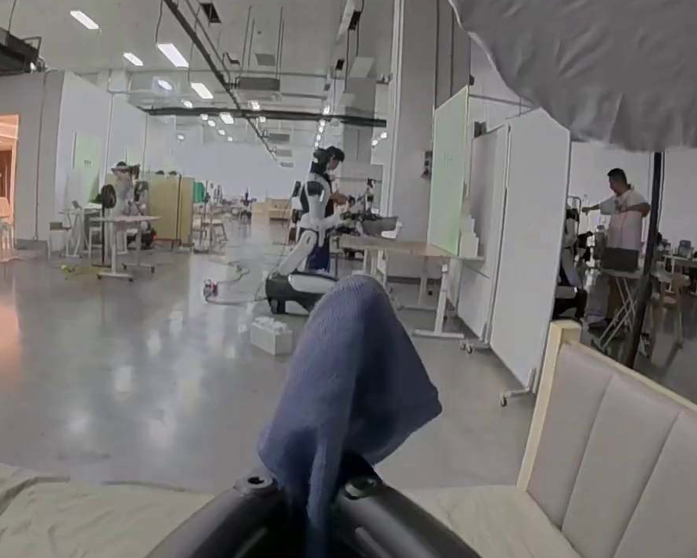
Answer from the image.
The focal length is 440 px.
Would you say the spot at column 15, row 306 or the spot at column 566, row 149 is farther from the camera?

spot at column 15, row 306

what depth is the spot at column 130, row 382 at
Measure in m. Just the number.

2.34

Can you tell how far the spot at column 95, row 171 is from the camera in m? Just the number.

6.47

